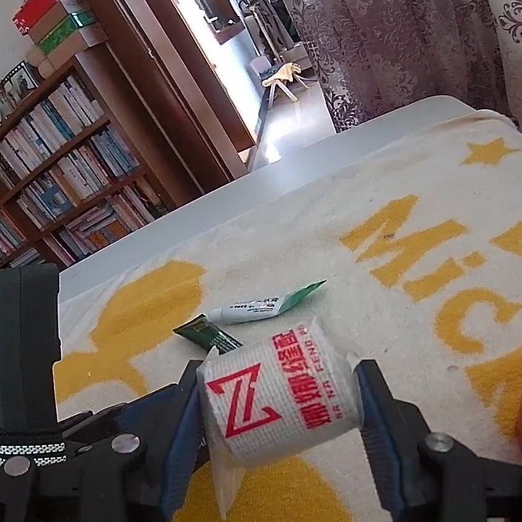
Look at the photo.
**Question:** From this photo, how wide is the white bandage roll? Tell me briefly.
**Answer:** Close to 0.041 meters.

